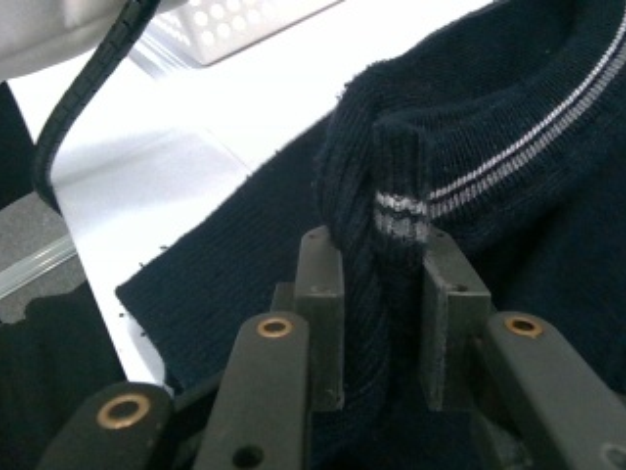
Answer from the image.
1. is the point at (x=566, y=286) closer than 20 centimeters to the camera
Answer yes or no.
yes
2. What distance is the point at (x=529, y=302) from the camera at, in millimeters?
around 150 millimeters
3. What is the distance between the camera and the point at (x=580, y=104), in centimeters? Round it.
around 12 centimeters
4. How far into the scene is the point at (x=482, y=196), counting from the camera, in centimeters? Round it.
around 12 centimeters
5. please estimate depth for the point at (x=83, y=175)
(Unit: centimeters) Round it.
around 30 centimeters
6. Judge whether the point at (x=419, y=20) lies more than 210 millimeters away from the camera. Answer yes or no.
yes
